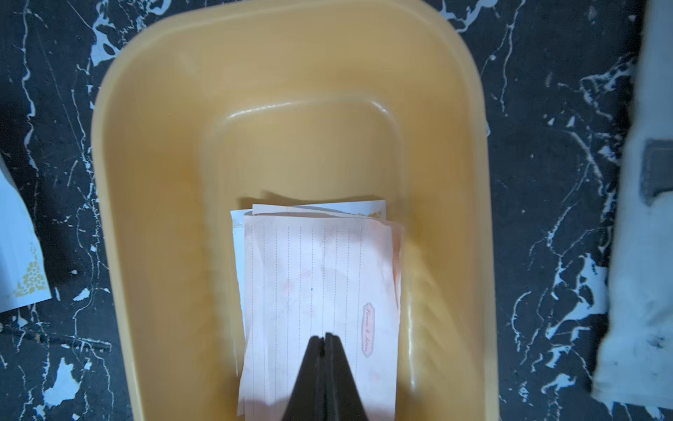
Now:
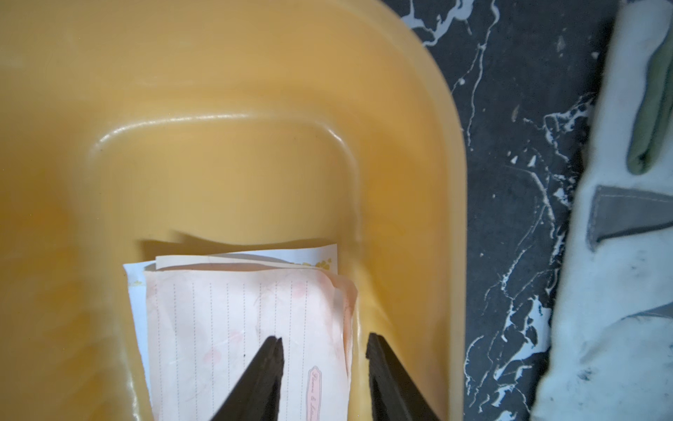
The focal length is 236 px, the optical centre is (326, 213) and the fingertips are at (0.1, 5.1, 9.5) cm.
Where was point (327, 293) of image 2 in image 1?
[378, 238]
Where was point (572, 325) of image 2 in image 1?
[632, 281]
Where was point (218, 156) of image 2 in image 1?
[294, 132]
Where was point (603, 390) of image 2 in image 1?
out of view
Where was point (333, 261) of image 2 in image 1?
[382, 213]
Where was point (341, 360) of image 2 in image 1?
[392, 295]
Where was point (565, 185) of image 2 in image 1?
[611, 142]
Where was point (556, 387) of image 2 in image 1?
[620, 350]
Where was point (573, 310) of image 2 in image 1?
[632, 265]
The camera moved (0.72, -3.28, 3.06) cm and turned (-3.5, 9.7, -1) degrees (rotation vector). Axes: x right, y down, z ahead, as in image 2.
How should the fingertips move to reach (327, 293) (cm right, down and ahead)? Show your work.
In image 1: (378, 238)
Lens distortion: small
Without the rotation = (378, 238) rotated by (3.5, -9.7, 1) degrees = (337, 224)
Parallax in y = 224 - 293 = -69 px
Pixels from centre = 224 - 213 = 11 px
Depth = (focal length * move down - pixels from centre * move ahead) / parallax = (236 * (-3.28) - 11 * 3.06) / (-69) = (-774.08 - 33.66) / (-69) = -807.74 / (-69) = 11.7 cm
Right of the camera: about 0.1 cm
Down from the camera: about 3.7 cm
Offset = (right, down, depth) - fingertips = (0.1, 3.7, 11.7) - (0.1, 5.1, 9.5) = (0.0, -1.4, 2.2) cm
Would closing now pinch that exact spot? no
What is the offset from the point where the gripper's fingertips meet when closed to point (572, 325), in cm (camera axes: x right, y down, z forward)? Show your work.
In image 1: (632, 281)
Lens distortion: small
Without the rotation = (632, 281) rotated by (3.5, -9.7, 1) degrees = (539, 260)
Parallax in y = 260 - 325 = -65 px
Pixels from centre = 260 - 213 = 47 px
Depth = (focal length * move down - pixels from centre * move ahead) / parallax = (236 * (-3.28) - 47 * 3.06) / (-65) = (-774.08 - 143.82) / (-65) = -917.9 / (-65) = 14.1 cm
Right of the camera: about 14.8 cm
Down from the camera: about 6.3 cm
Offset = (right, down, depth) - fingertips = (14.8, 6.3, 14.1) - (0.1, 5.1, 9.5) = (14.7, 1.2, 4.6) cm
Would closing now pinch that exact spot? no
